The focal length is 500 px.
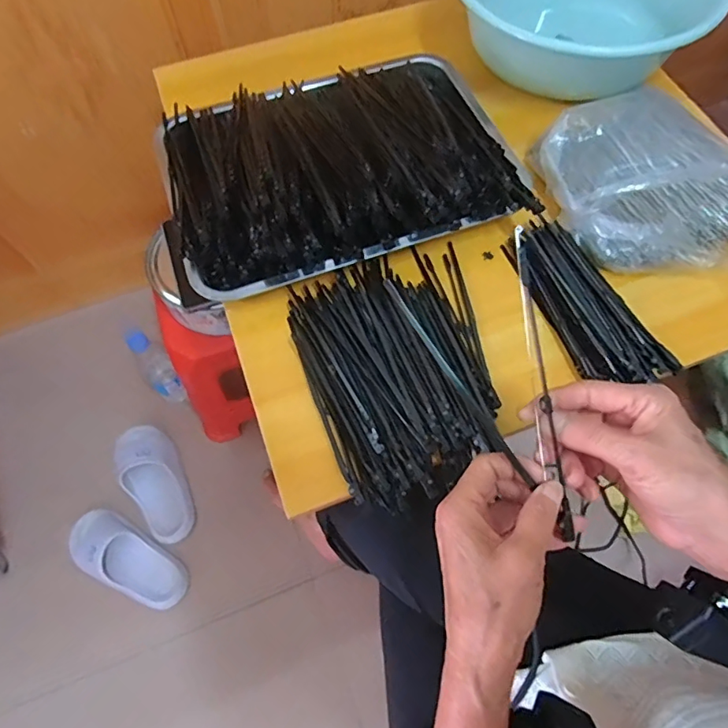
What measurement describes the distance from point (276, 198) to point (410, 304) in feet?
0.504

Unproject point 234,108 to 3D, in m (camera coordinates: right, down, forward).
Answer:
(-0.141, -0.278, 0.548)

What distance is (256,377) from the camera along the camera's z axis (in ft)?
1.494

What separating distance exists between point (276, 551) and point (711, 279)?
2.475ft

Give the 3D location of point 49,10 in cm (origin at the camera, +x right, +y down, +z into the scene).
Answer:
(-39.9, -44.8, 63.9)

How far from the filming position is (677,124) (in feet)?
1.775

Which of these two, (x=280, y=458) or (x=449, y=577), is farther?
(x=280, y=458)

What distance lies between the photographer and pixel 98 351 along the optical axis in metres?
1.179

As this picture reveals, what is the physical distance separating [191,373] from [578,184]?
57.6cm

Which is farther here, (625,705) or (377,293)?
(377,293)

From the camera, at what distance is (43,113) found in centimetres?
74.3

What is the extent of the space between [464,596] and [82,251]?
1.004 m

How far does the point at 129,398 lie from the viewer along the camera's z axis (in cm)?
123.3

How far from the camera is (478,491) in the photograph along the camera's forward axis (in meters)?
0.295

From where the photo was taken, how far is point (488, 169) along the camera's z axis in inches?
19.30

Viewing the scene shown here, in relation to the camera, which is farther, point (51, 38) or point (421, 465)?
point (51, 38)

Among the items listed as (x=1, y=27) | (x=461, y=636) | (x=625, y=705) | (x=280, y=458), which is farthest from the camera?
(x=1, y=27)

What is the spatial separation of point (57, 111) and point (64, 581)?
85.2 cm

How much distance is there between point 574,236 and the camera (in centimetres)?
50.1

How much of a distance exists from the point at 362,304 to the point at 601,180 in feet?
0.884

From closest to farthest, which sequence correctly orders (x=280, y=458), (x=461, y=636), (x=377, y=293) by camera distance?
(x=461, y=636) < (x=280, y=458) < (x=377, y=293)

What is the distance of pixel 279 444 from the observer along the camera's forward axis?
43.0 centimetres

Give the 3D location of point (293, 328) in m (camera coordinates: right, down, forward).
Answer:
(-0.066, -0.033, 0.470)
